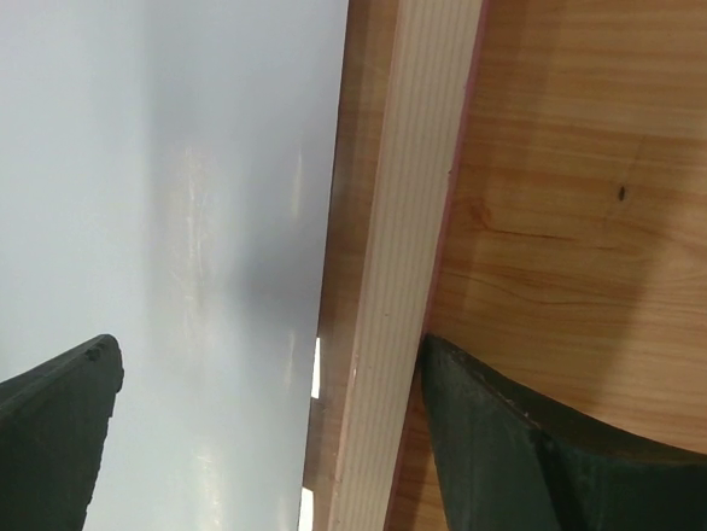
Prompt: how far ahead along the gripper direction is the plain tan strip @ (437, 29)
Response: 1.6 inches.

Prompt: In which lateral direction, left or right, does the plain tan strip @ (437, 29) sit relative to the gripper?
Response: Right.

